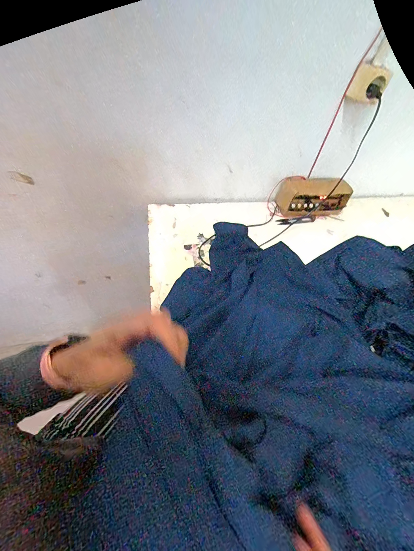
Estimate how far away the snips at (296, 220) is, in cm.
66.6
